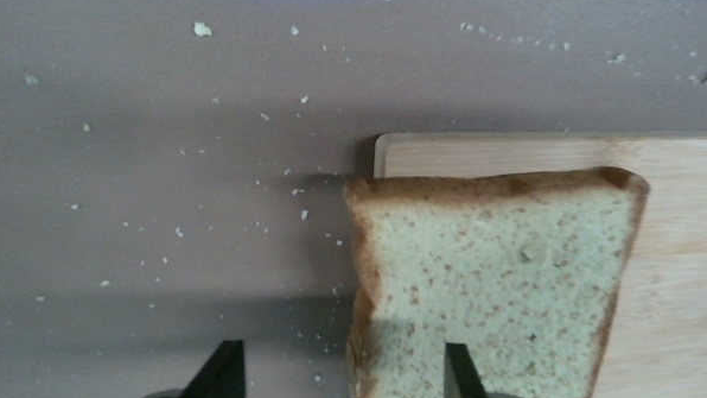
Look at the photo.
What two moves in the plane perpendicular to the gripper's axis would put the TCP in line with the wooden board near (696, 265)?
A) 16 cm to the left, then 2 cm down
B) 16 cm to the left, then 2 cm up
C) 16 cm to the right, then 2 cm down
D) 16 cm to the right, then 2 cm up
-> D
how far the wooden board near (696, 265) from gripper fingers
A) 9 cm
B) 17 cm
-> B
